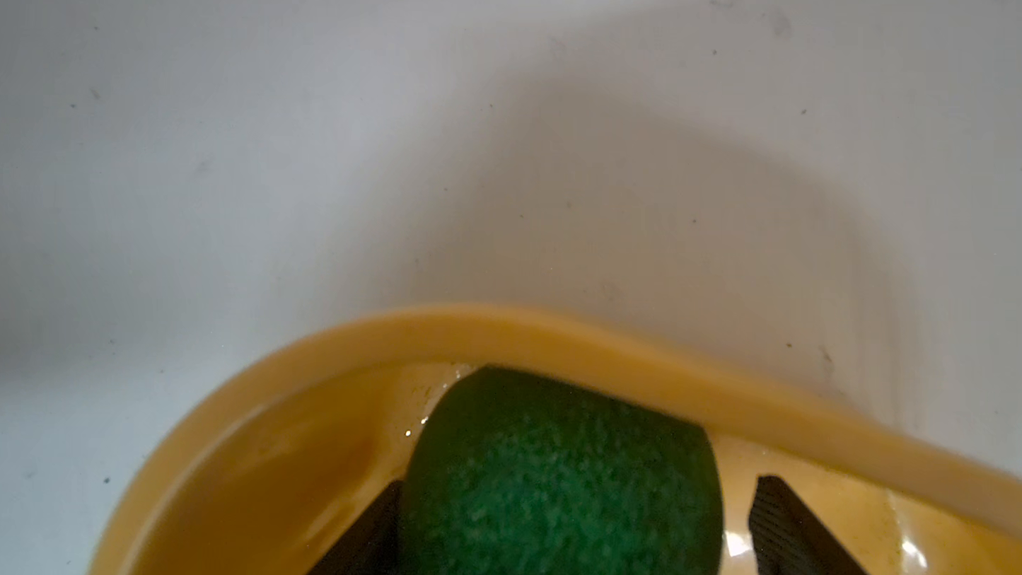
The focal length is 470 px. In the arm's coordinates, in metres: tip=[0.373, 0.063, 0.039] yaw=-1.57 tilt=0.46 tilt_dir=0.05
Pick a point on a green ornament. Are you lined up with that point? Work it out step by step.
Green ornament: at (560, 528)
Where the gripper would land: (577, 509)
Error right in the picture ≈ -0.003 m
Error up in the picture ≈ 0.007 m, ignoring height (the point only appears below the landing spot because of the viewpoint)
Picture right, in the arm's axes = (cos(yaw), sin(yaw)) = (cos(-1.57), sin(-1.57)) = (0.001, -1.000)
Picture up, in the arm's axes = (-sin(yaw), cos(yaw)) = (1.000, 0.001)
Move = error right * picture right + error up * picture up = -0.003 * (0.001, -1.000) + 0.007 * (1.000, 0.001) = (0.007, 0.003) m
Goal = tip + move = (0.373, 0.063) + (0.007, 0.003) = (0.380, 0.066) m
Distance to move = sqrt(0.007^2 + 0.003^2) = 0.008 m
Lined up (within 0.02 m)? 0.008 < 0.02, so yes
